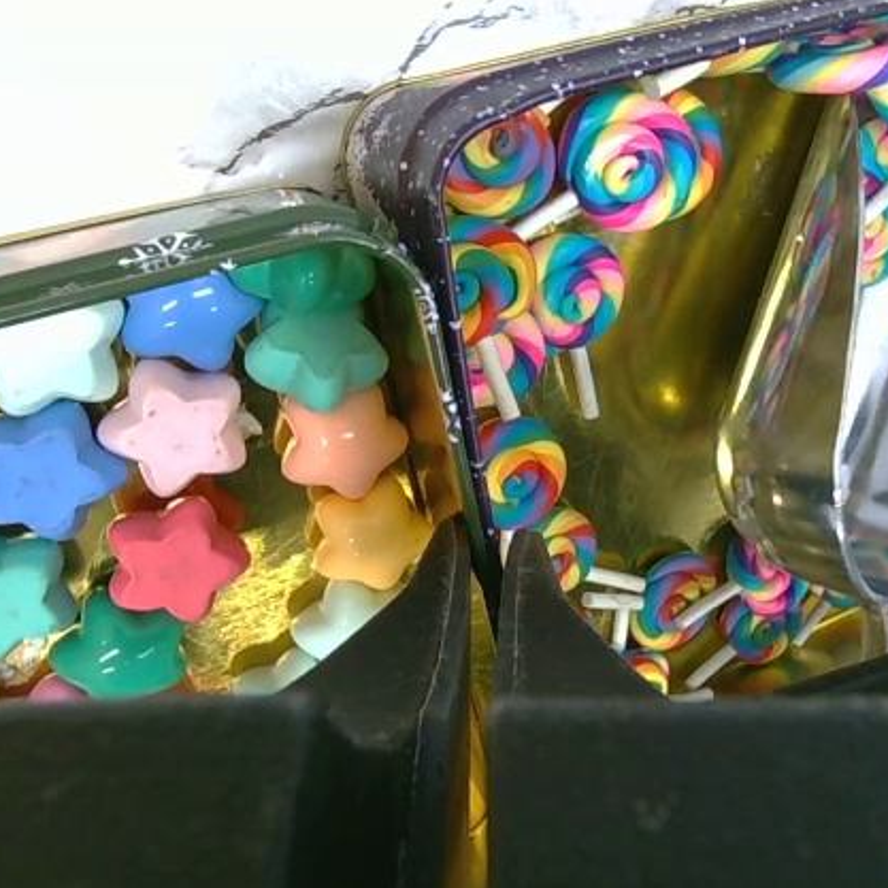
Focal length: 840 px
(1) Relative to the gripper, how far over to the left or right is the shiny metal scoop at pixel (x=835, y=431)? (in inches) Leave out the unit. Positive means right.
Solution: +2.4
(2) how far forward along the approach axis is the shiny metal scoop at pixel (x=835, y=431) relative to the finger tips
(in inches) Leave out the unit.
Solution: 0.7
